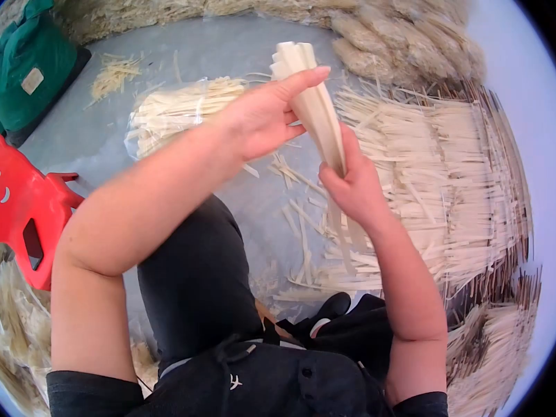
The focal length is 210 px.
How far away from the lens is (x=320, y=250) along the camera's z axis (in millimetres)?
763

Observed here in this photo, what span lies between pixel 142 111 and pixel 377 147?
35.93 inches

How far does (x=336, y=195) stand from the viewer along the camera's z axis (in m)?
0.259

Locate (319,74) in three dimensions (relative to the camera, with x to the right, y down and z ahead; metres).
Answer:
(0.044, -0.132, 0.179)

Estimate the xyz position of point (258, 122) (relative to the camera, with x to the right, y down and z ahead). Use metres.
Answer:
(-0.017, -0.080, 0.188)

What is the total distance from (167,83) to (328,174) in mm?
890

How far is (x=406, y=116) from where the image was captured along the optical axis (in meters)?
0.881

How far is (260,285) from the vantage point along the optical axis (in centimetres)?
69.5

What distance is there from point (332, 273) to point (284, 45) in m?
0.721

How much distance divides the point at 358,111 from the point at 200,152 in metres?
0.981

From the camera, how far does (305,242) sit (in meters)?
0.757

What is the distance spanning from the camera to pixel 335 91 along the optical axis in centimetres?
91.5

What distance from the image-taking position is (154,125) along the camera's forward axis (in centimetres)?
45.9

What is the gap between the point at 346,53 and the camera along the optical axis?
3.029ft

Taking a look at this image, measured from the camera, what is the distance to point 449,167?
0.797m

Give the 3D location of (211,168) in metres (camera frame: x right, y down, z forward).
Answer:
(-0.060, -0.036, 0.184)

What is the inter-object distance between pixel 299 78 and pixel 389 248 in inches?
8.66

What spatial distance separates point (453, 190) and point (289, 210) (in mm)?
844
